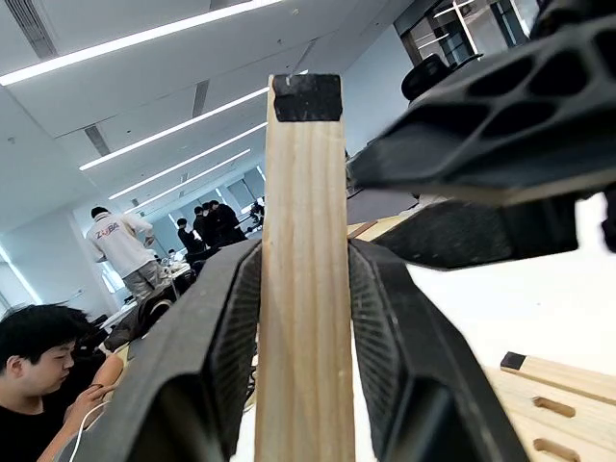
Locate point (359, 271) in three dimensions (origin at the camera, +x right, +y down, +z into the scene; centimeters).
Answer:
(1.5, 1.0, 8.3)

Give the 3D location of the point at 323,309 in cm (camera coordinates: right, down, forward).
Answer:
(0.5, 2.2, 8.9)

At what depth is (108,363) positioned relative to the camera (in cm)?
115.3

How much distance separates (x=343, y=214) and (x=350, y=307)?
3.0 cm

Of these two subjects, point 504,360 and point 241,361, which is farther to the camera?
point 504,360

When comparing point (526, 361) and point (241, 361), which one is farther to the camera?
point (526, 361)

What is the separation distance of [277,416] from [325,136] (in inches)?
3.52

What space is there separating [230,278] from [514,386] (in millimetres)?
315

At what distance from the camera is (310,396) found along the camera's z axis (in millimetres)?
84

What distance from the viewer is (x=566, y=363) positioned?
0.29 m

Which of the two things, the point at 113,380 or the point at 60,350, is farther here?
the point at 113,380

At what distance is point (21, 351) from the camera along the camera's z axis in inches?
30.51

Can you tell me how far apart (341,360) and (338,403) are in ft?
0.04

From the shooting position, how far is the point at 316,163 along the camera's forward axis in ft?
0.33

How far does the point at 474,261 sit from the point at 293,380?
0.266ft

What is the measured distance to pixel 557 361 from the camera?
0.962ft

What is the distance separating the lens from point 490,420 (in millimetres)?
45

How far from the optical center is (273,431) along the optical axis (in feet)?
0.27

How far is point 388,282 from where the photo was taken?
0.07 meters

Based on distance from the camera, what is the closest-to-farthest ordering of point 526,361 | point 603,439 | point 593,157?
point 593,157, point 603,439, point 526,361

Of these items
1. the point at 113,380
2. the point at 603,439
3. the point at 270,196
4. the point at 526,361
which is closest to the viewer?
the point at 270,196

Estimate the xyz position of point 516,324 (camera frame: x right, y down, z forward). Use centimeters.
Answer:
(25.9, 10.7, 36.1)

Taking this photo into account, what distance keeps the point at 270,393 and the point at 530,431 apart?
0.867 feet
